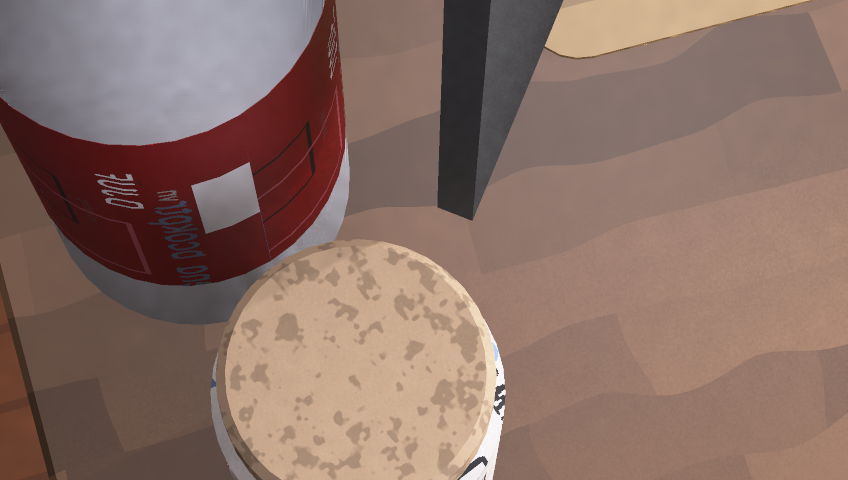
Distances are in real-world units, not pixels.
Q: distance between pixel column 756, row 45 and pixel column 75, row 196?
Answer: 0.202 m
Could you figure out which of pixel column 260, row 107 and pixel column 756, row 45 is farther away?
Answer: Pixel column 756, row 45
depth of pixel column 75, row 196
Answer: 0.524 m
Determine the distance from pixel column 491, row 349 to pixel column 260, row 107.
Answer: 0.067 m
